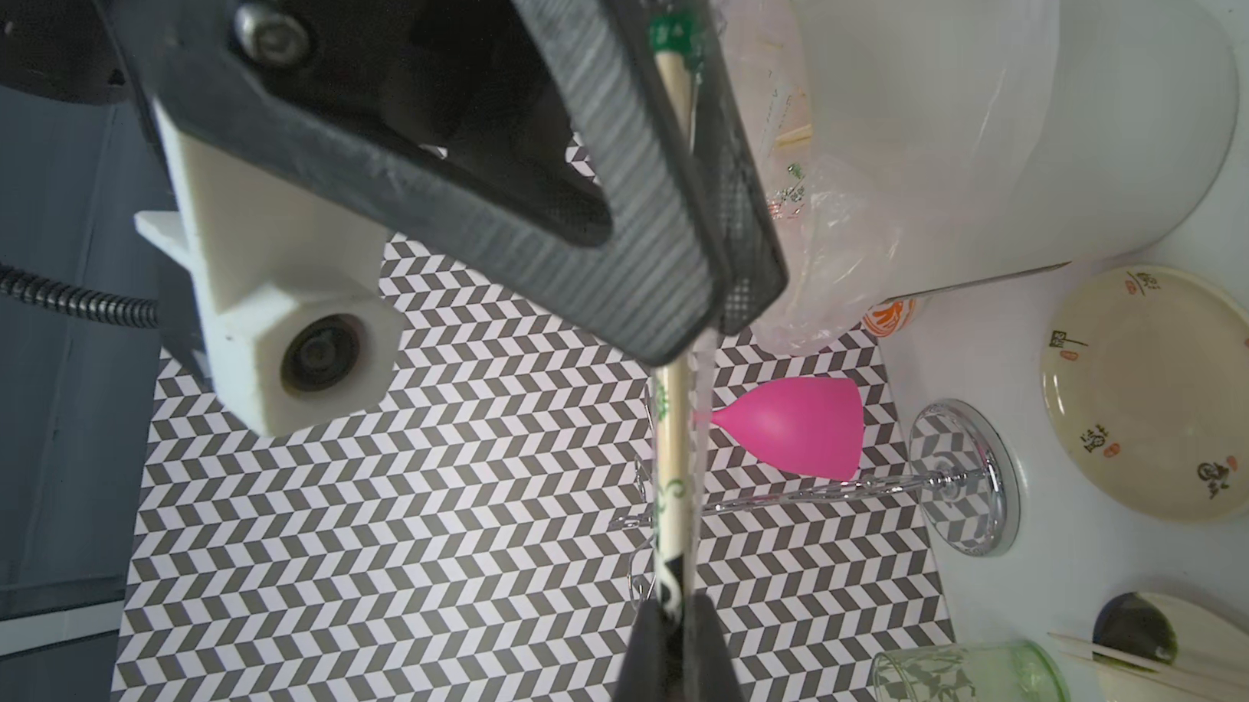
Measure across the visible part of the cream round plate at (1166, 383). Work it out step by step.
Real size ≈ 14.5 cm
Edges: (1086, 476), (1247, 315)
Size in the image = √((1247 - 1086)² + (476 - 315)²) = 228 px
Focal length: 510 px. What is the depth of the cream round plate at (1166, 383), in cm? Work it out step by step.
Distance from the camera = focal length × real size / size in the image = 510 × 14.5 / 228 = 32.4 cm
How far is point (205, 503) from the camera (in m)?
0.571
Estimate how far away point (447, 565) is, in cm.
58.1
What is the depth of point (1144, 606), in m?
0.352
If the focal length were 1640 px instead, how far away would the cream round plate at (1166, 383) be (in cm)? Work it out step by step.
Distance from the camera = focal length × real size / size in the image = 1640 × 14.5 / 228 = 104.3 cm
